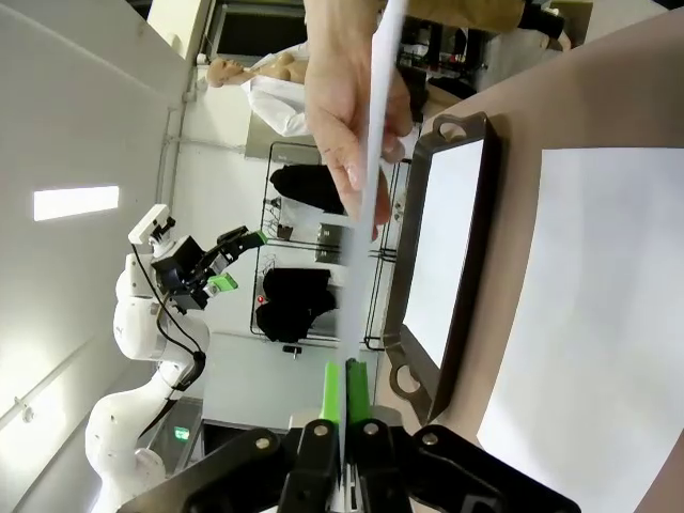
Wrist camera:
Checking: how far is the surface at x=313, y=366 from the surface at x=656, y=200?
480.2 cm.
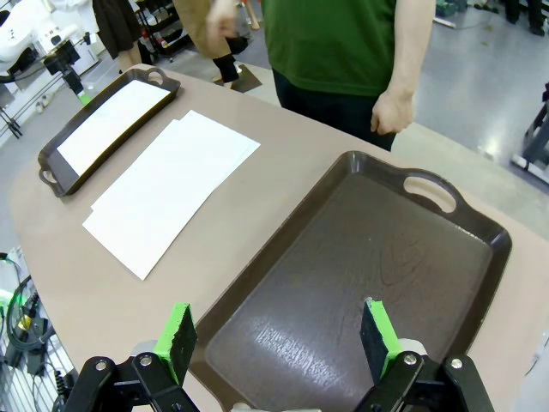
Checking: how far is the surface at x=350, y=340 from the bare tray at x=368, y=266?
9.8 cm.
